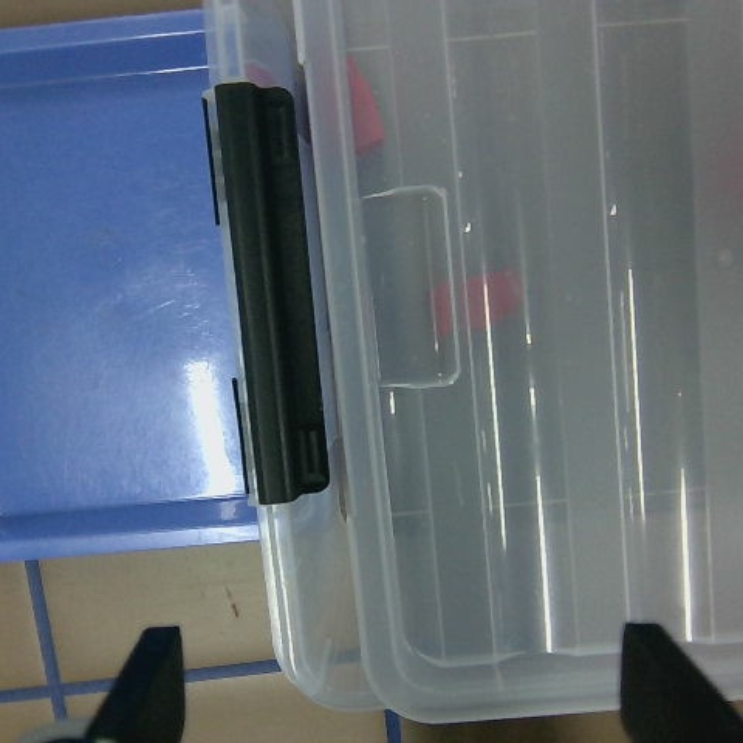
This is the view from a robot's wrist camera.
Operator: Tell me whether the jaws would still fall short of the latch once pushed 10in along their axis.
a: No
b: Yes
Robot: a
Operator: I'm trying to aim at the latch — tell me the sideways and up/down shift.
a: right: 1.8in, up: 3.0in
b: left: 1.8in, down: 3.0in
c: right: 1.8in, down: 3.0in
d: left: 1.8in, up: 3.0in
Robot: d
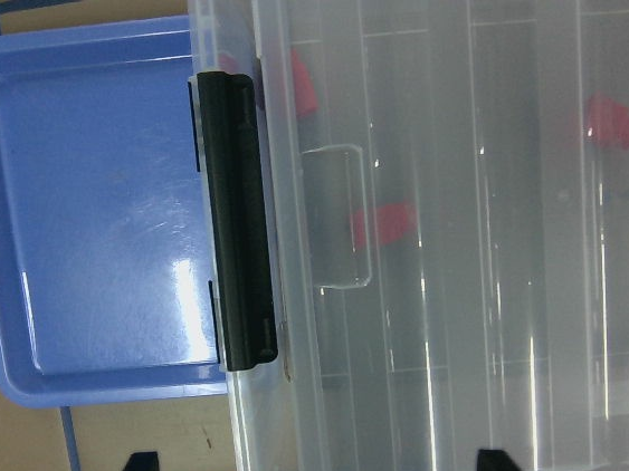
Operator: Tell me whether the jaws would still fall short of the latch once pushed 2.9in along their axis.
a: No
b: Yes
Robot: b
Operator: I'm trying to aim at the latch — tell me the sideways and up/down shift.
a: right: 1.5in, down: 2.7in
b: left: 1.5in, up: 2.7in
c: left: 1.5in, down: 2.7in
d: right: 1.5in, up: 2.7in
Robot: b
